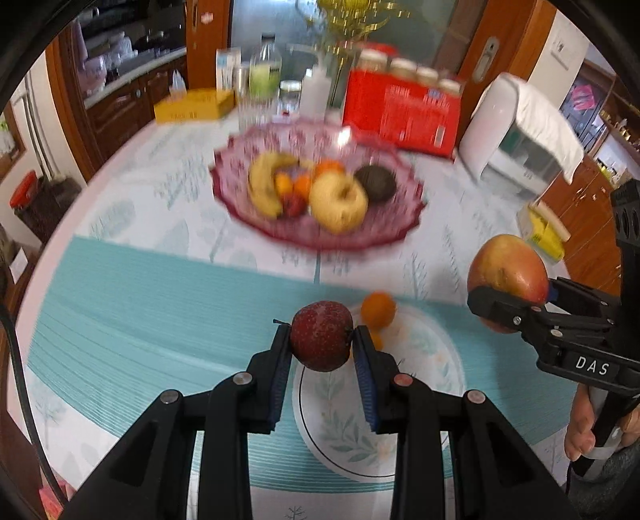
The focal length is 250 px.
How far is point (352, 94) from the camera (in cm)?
37.2
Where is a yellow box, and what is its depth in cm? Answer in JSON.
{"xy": [192, 105], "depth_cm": 40.2}
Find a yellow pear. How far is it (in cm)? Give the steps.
Position in the image: (338, 202)
Edge pixels: (318, 178), (358, 225)
Apparent span = √((358 − 318)² + (225 − 178)²) = 62 px
Real span ≈ 7.1 cm
Depth = focal length × real span / apparent span = 250 × 7.1 / 62 = 28.6 cm
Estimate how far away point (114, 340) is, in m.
0.198
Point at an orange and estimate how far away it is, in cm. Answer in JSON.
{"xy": [378, 309], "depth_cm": 23.7}
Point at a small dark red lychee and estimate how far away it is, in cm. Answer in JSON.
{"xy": [321, 335], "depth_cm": 10.2}
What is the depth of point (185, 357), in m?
0.211
